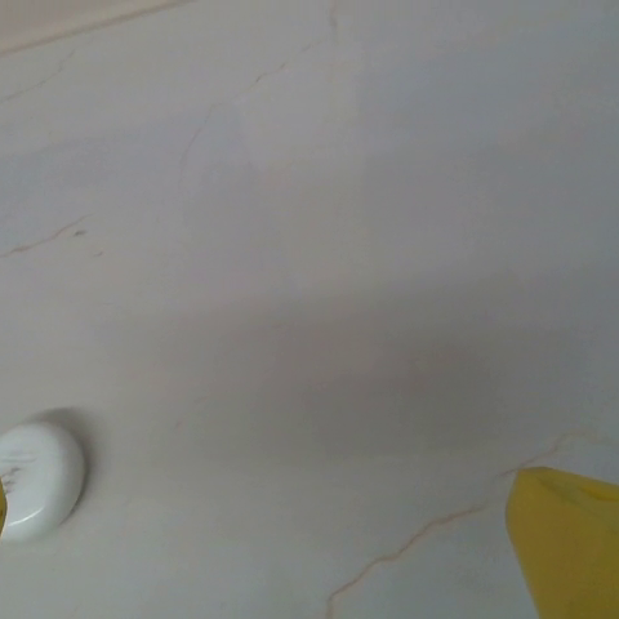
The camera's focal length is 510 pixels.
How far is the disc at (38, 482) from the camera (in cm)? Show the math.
Physical size ≈ 4.9 cm
Edges: (24, 423), (50, 532)
Apparent size = √((50 - 24)² + (532 - 423)²) = 112 px
Depth = focal length × physical size / apparent size = 510 × 4.9 / 112 = 22.3 cm
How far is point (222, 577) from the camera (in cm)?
18.8
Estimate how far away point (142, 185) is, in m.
0.309
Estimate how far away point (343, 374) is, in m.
0.216
